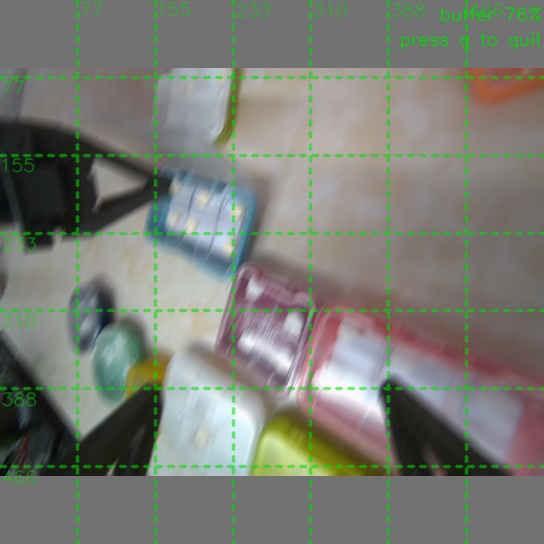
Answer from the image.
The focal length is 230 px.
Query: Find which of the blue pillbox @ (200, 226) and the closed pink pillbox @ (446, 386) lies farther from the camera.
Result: the blue pillbox
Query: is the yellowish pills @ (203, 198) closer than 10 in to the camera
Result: yes
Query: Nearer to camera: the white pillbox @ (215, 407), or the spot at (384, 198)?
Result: the spot at (384, 198)
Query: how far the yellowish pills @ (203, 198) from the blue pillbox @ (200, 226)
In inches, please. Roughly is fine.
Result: 1 in
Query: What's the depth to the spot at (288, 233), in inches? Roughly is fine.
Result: 7 in
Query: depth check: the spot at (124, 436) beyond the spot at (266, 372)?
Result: no
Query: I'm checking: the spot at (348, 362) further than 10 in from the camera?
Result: no
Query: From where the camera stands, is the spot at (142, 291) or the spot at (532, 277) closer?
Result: the spot at (532, 277)
